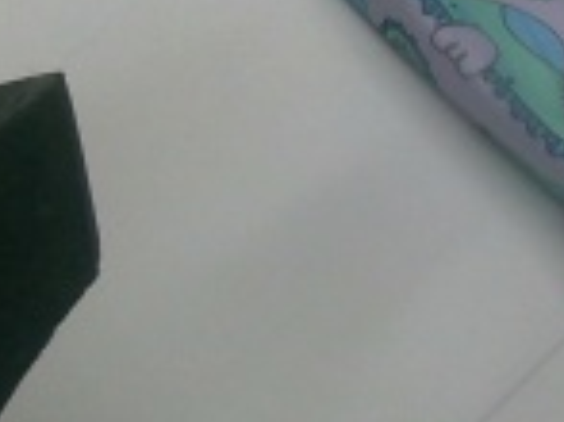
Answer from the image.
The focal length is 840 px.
1. Can you tell how far the point at (32, 343) is from the camera? [m] A rough figure will do. Answer in a sentence.
The point at (32, 343) appears at a camera distance of 0.08 meters.
2. Camera distance of the point at (420, 270)? [m] A rough figure will do. Answer in a sentence.
The point at (420, 270) lies at roughly 0.26 meters from the camera.
3. i need the depth for the point at (28, 1)
[m] A rough figure will do. Answer in a sentence.
The scene depth at the point at (28, 1) is 0.31 meters.
4. Find the depth of the point at (404, 220). [m] A rough figure will do. Answer in a sentence.
The distance from the camera to the point at (404, 220) is 0.27 meters.
5. How far does the point at (397, 101) lie from the point of view of this shot? [m] A rough figure will do. Answer in a sentence.
The depth of the point at (397, 101) is 0.29 meters.
6. Give the depth of the point at (354, 255) relative to the camera. [m] A rough figure will do. Answer in a sentence.
In this image, the depth of the point at (354, 255) is roughly 0.26 meters.
